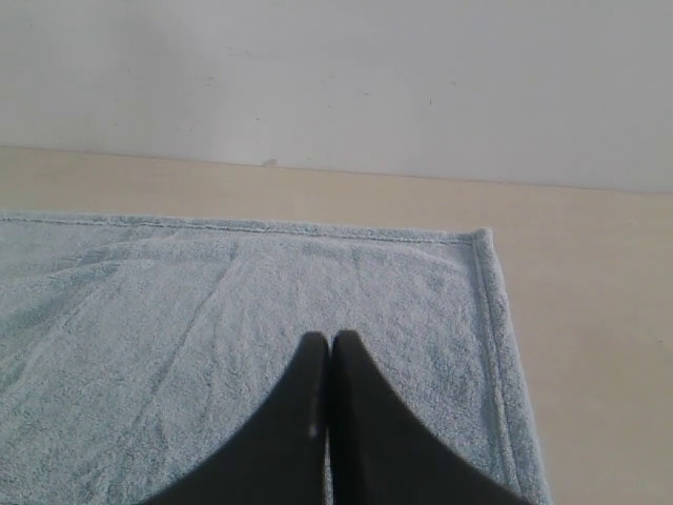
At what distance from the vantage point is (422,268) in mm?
493

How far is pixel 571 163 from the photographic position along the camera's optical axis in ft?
2.091

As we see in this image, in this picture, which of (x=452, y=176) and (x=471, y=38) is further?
(x=452, y=176)

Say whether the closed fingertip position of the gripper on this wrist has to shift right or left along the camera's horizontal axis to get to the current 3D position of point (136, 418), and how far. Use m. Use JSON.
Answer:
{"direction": "left", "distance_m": 0.130}

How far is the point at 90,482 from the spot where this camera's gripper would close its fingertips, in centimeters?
25.8

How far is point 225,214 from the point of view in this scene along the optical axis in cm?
59.2

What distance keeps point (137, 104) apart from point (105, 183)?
11.8cm

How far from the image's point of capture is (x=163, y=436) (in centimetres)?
33.1

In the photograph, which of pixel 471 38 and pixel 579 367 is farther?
pixel 471 38

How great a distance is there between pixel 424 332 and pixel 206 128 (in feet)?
1.437

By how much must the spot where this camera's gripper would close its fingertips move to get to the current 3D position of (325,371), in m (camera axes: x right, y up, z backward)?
(-0.001, 0.006, 0.024)

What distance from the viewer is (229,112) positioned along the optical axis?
2.237ft

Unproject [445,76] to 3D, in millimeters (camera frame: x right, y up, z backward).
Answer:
(128, 180, -605)

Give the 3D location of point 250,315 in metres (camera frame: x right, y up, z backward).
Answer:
(-0.070, -0.070, -0.433)

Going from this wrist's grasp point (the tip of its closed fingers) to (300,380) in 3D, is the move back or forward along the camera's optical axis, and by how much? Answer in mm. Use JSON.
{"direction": "back", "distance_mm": 28}

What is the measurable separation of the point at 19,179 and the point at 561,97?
26.63 inches

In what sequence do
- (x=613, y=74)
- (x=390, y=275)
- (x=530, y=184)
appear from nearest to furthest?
(x=390, y=275) → (x=613, y=74) → (x=530, y=184)

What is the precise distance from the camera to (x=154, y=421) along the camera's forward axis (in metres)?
0.341

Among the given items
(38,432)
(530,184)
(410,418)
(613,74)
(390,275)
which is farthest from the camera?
(530,184)

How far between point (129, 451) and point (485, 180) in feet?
1.682

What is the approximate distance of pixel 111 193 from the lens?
0.639m

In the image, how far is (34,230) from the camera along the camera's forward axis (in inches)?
21.94

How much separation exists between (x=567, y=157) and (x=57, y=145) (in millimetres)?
700

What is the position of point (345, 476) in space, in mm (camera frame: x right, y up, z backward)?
(2, -40, -85)

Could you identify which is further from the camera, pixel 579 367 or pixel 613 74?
pixel 613 74

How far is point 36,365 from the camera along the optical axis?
385 mm

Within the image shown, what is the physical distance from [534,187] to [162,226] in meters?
0.448
